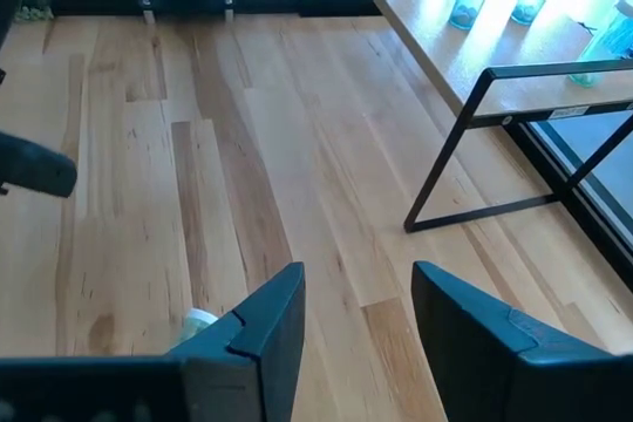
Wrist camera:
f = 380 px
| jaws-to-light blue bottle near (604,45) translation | 20 cm right, 7 cm up, 21 cm forward |
